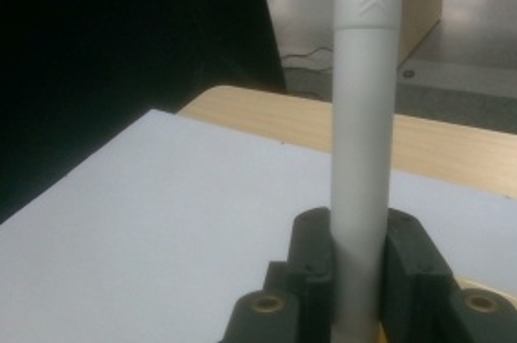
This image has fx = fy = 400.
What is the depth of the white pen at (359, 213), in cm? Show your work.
Physical size ≈ 1.3 cm
Edges: (330, 212), (387, 214)
Apparent size = √((387 - 330)² + (214 - 212)²) = 57 px
Distance from the camera = focal length × physical size / apparent size = 400 × 1.3 / 57 = 9.1 cm
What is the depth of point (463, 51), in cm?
173.5
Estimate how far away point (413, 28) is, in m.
1.735
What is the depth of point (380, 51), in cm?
7.9
